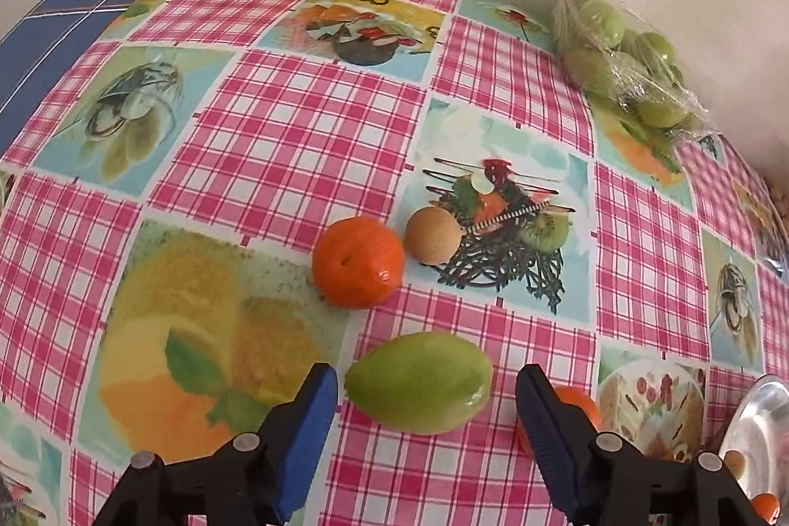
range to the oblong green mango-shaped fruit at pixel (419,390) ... 4.8 inches
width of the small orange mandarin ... 1.4 inches
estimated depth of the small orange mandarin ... 5.3 inches
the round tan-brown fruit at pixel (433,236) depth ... 6.2 inches
